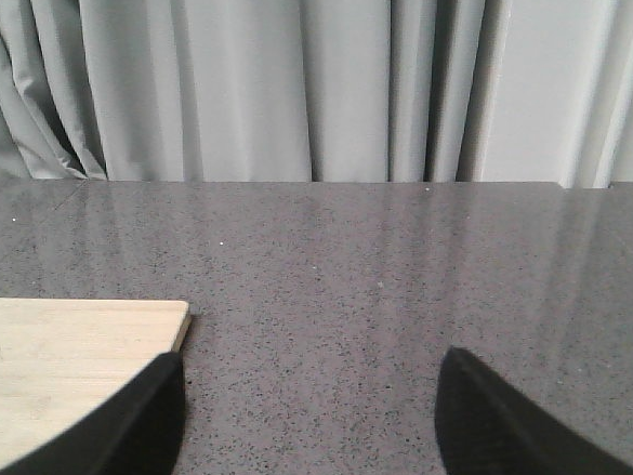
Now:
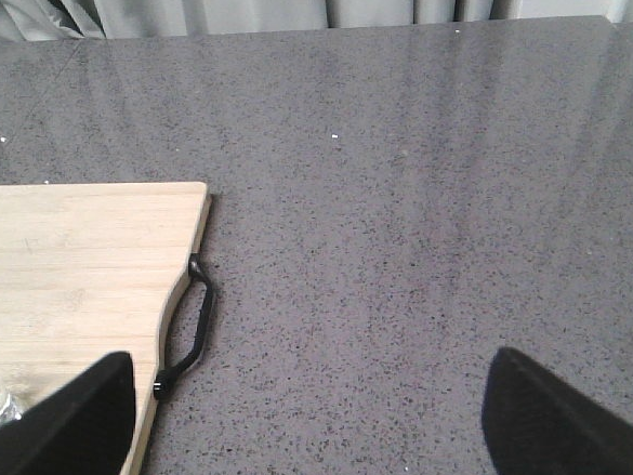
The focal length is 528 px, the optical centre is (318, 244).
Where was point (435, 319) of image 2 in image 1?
[410, 442]
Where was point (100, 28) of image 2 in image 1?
[103, 171]
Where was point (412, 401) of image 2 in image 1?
out of view
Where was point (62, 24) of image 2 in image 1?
[69, 165]
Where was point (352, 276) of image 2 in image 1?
[326, 396]
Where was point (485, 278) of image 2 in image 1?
hidden
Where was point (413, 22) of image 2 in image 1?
[388, 179]
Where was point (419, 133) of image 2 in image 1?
[393, 269]
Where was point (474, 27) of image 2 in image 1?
[442, 186]
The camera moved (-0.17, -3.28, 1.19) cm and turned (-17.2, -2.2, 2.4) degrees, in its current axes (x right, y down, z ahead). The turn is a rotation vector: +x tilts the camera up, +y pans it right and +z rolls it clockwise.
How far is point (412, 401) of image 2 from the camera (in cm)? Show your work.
Match in image 1: out of view, so can't triangulate
Estimated depth ~ 31.7 cm
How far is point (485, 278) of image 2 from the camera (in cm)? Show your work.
Match in image 1: hidden, so can't triangulate
Estimated depth ~ 38.1 cm
